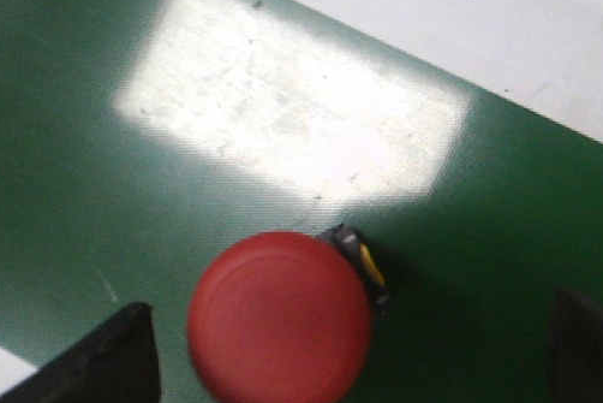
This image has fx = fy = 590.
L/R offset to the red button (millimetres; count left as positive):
14
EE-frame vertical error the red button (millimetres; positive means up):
10
